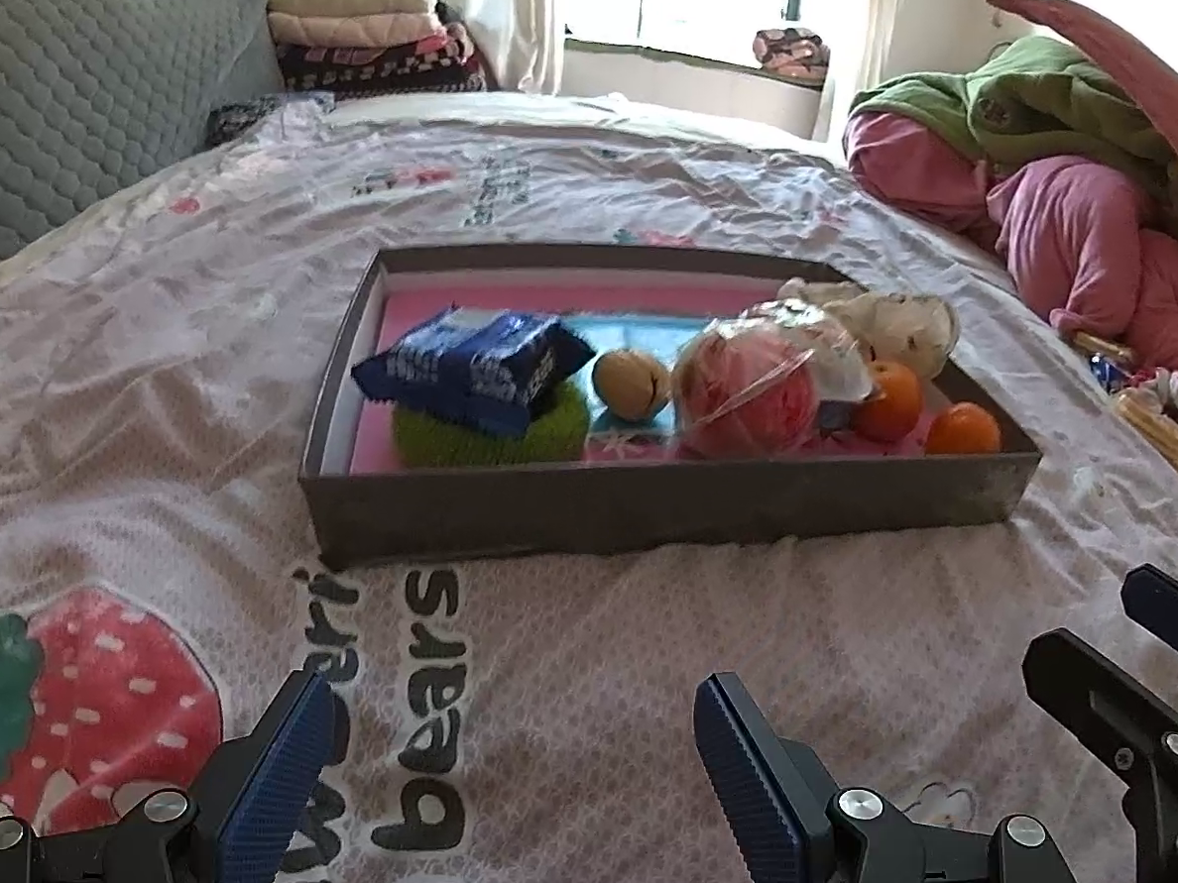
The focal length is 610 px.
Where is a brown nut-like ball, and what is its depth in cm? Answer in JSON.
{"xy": [633, 384], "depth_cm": 23.5}
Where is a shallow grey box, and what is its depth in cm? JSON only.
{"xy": [657, 505], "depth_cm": 18.9}
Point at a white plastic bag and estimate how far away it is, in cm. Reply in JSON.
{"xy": [896, 323], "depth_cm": 24.2}
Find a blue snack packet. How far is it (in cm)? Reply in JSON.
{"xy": [470, 359], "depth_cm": 19.6}
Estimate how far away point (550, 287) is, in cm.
35.8
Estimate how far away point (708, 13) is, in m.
2.40
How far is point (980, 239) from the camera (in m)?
0.66
